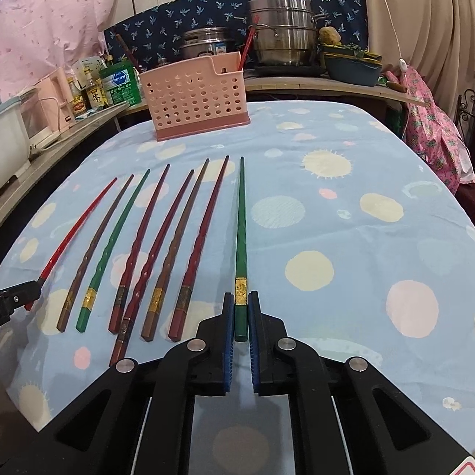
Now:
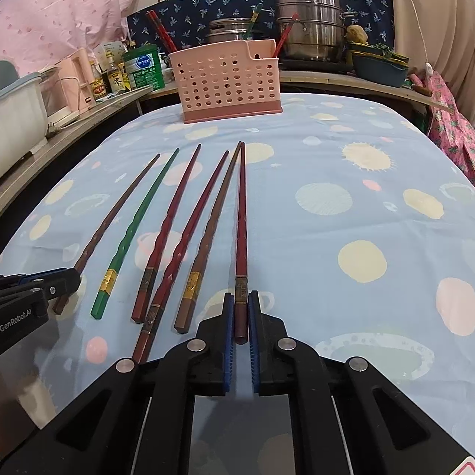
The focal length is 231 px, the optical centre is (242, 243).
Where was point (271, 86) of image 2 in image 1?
[237, 99]
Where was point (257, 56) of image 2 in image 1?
[224, 70]
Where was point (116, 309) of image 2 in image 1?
[96, 322]
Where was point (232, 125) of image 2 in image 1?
[199, 141]
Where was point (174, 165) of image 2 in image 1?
[144, 186]
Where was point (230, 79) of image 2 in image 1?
[197, 95]
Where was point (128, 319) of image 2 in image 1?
[105, 331]
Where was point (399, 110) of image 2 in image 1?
[371, 109]
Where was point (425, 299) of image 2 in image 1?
[374, 303]
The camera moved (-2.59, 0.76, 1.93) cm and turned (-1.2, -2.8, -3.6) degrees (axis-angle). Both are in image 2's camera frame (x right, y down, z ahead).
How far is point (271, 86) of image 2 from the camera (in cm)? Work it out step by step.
In image 1: (237, 99)
Lens distortion: too large to triangulate
Depth ≈ 33.4 cm
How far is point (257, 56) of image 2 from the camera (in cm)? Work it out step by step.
In image 1: (224, 70)
Lens distortion: too large to triangulate
Depth ≈ 33.4 cm
